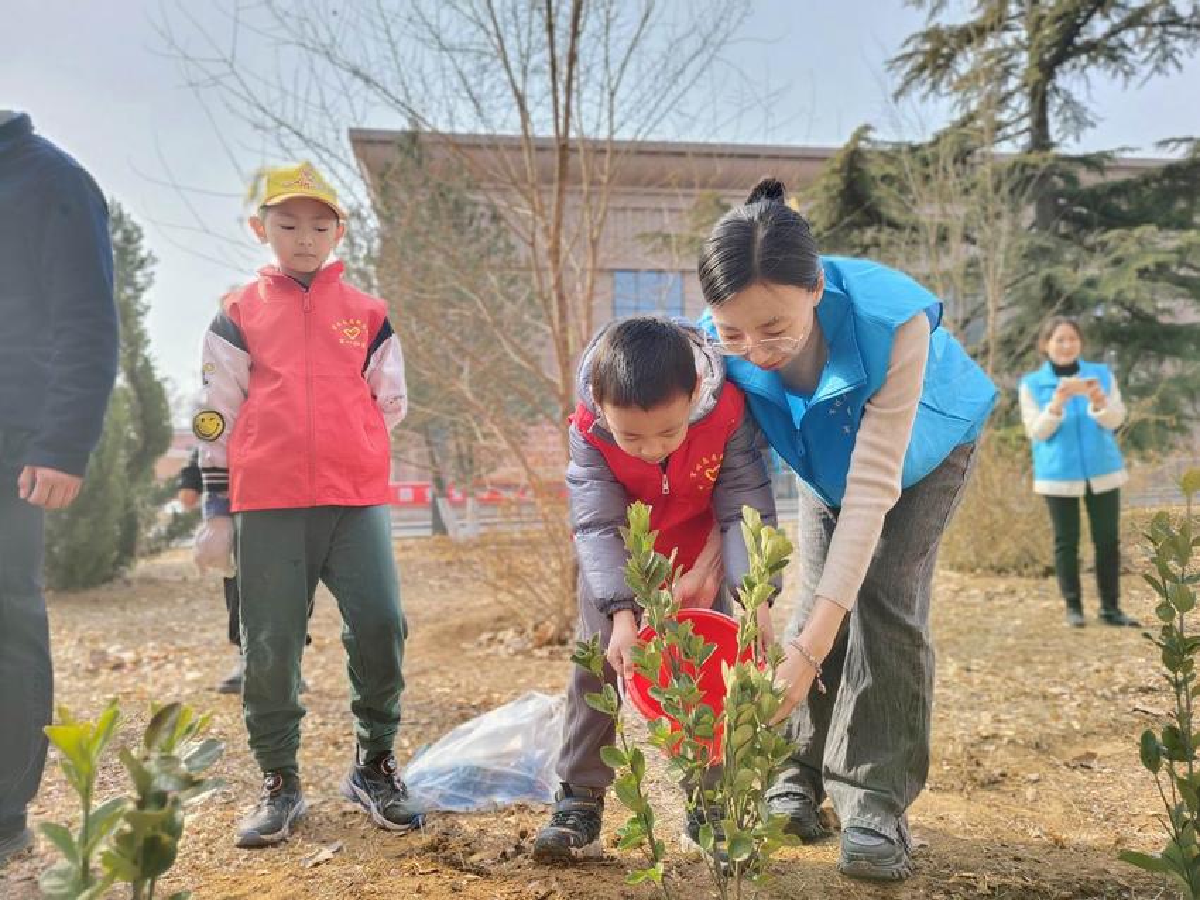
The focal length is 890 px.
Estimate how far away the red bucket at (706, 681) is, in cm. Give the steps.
Opposite edges: (713, 611), (713, 765)
Physical span ≈ 29.8 cm
Span in the image = 765 - 611 = 154 px
Depth = focal length · physical span / span in the image = 890 · 29.8 / 154 = 172.2 cm
